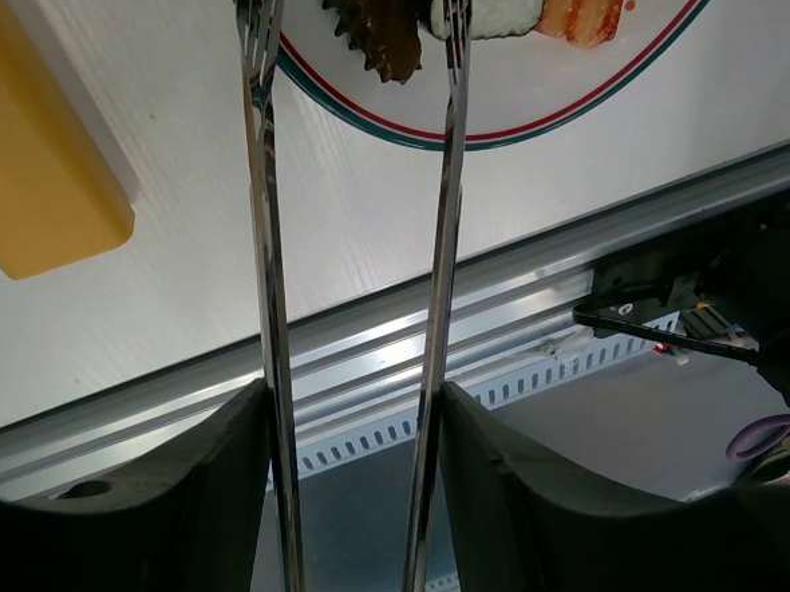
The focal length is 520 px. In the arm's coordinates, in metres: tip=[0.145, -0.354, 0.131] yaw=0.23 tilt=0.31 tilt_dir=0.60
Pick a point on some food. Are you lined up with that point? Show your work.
Food: at (380, 23)
Spot straight below the gripper: (284, 191)
Offset right in the picture ≈ 0.034 m
Offset up in the picture ≈ 0.071 m
Picture right, in the arm's axes = (cos(yaw), sin(yaw)) = (cos(0.23), sin(0.23)) = (0.974, 0.228)
Picture up, in the arm's axes = (-sin(yaw), cos(yaw)) = (-0.228, 0.974)
Move = offset right × picture right + offset up × picture up = 0.034 × (0.974, 0.228) + 0.071 × (-0.228, 0.974) = (0.017, 0.077) m
New position = tip + move = (0.145, -0.354) + (0.017, 0.077) = (0.162, -0.277) m
Distance to move = √(0.017² + 0.077²) = 0.079 m
Lined up (within 0.02 m)? 0.079 ≥ 0.02, so no
